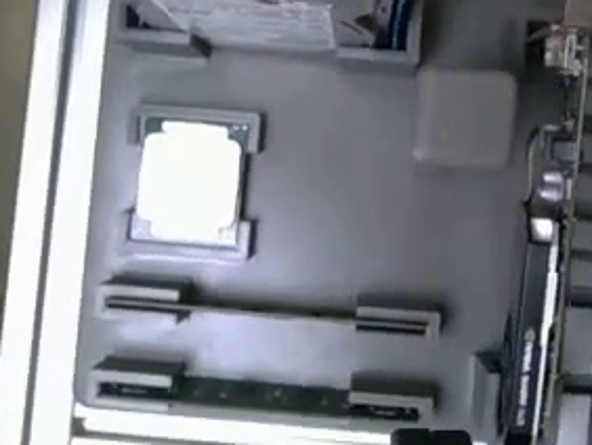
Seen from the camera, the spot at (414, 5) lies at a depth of 32.8 cm.
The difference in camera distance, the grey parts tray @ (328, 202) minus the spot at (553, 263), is 8.1 cm.
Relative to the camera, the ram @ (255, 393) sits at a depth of 36.6 cm.
